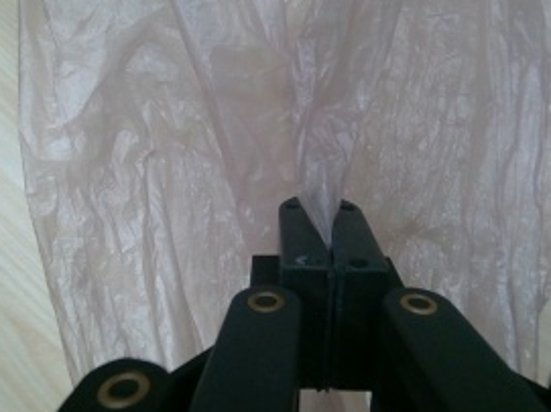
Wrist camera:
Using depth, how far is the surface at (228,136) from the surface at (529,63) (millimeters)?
121 mm
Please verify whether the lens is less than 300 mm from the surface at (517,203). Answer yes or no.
Yes
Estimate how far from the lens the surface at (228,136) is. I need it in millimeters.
171 mm
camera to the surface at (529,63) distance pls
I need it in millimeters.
172 mm
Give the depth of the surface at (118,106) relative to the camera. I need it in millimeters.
178 mm
